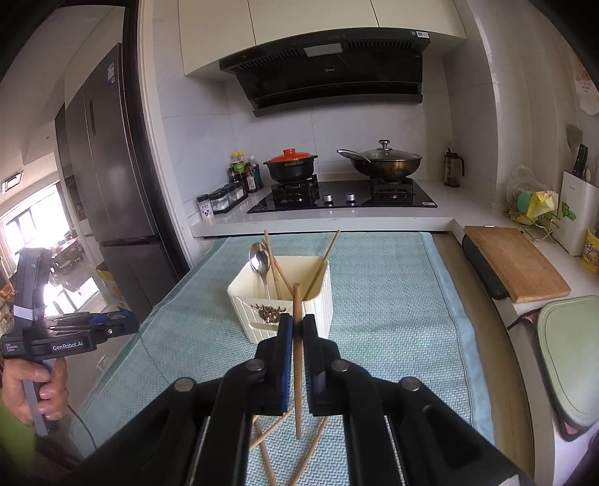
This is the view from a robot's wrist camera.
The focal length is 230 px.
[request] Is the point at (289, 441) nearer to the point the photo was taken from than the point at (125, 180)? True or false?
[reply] true
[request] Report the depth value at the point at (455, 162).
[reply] 0.867 metres
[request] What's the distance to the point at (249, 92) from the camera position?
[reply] 0.932 metres
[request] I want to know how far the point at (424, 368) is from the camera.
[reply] 0.310 metres
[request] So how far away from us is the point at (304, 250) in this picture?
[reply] 0.707 metres
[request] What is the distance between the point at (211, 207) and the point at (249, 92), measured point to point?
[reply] 0.631 metres
